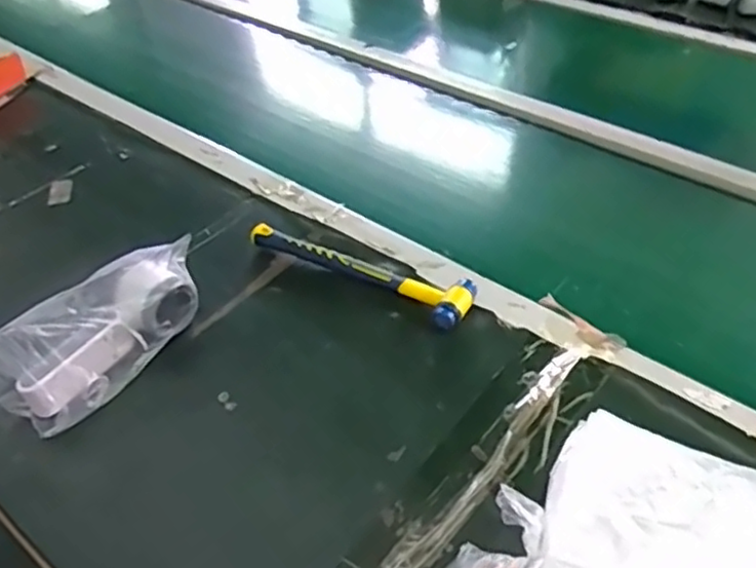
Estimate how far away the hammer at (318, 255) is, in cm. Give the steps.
Opposite edges: (250, 236), (474, 297)
True span parallel to the image plane: about 23.5 cm
Apparent span = sqrt((474 - 250)^2 + (297 - 236)^2) = 232 px
Focal length: about 680 px
Distance = focal length * true span / apparent span = 680 * 23.5 / 232 = 68.9 cm
